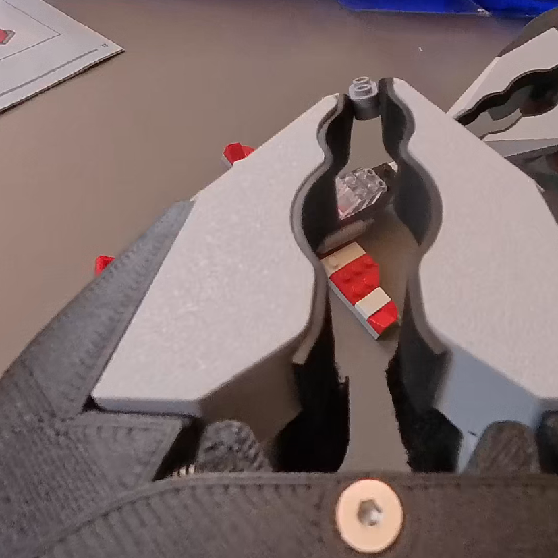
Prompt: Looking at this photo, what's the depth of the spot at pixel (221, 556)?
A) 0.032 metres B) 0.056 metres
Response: B

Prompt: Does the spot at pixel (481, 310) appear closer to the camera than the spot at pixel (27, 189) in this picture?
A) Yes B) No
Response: A

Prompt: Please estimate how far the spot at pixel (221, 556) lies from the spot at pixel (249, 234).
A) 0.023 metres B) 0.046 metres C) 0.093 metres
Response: B

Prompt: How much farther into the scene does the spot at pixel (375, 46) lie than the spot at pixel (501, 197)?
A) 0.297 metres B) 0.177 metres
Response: A

